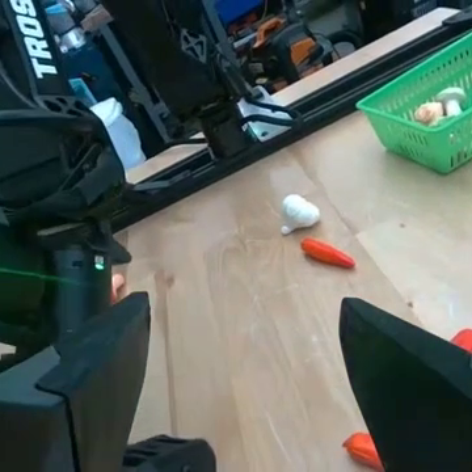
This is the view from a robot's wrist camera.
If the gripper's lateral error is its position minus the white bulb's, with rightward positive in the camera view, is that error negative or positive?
Negative

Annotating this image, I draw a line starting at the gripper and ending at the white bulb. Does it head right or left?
Right

